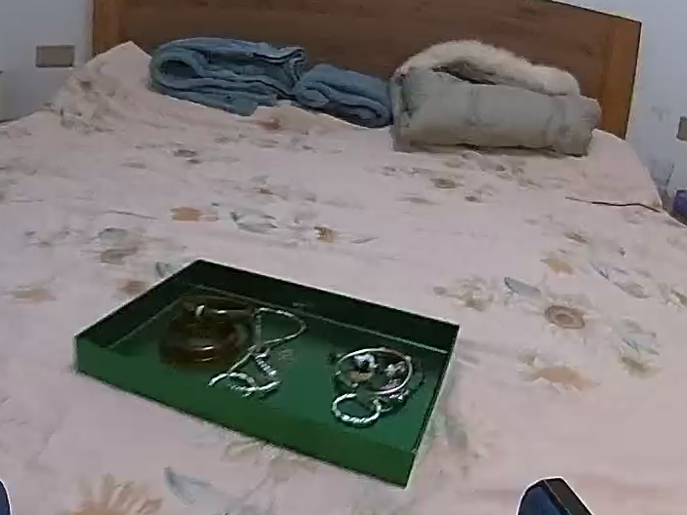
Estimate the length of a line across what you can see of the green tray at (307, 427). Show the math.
Actual size ≈ 30.7 cm
Opposite edges: (124, 304), (434, 407)
Size in the image = √((434 − 124)² + (407 − 304)²) = 327 px
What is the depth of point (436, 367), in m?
0.566
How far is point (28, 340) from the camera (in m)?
0.557
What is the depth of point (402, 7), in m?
1.709
